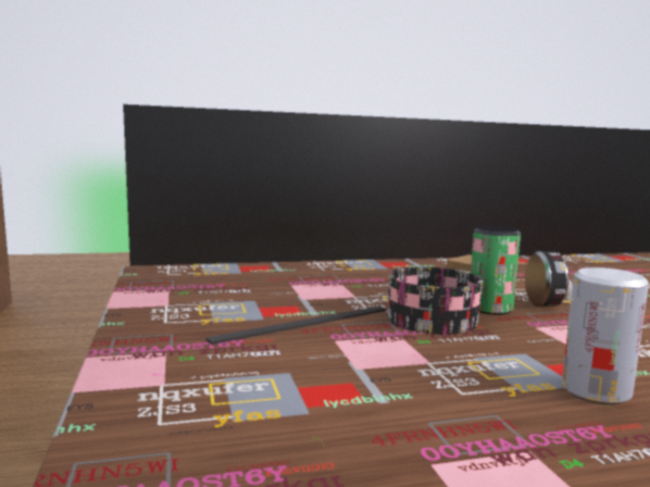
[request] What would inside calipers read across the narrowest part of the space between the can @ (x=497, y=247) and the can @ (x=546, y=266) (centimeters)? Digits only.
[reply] 4.2
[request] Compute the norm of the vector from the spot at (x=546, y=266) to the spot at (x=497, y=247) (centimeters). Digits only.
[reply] 9.5
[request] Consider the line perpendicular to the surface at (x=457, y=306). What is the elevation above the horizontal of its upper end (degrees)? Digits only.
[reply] 1
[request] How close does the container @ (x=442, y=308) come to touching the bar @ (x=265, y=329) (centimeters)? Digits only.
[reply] 1.0
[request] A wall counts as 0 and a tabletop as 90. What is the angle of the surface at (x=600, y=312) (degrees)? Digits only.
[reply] 0
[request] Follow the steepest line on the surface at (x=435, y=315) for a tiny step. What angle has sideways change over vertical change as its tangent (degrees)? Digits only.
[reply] 2
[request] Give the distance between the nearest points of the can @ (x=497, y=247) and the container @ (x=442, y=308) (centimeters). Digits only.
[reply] 1.9
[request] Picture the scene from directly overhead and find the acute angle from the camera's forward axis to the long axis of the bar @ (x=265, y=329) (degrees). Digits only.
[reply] 55
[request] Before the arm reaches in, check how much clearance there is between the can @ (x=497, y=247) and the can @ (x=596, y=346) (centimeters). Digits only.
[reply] 22.6
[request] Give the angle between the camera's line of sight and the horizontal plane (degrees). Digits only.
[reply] 10
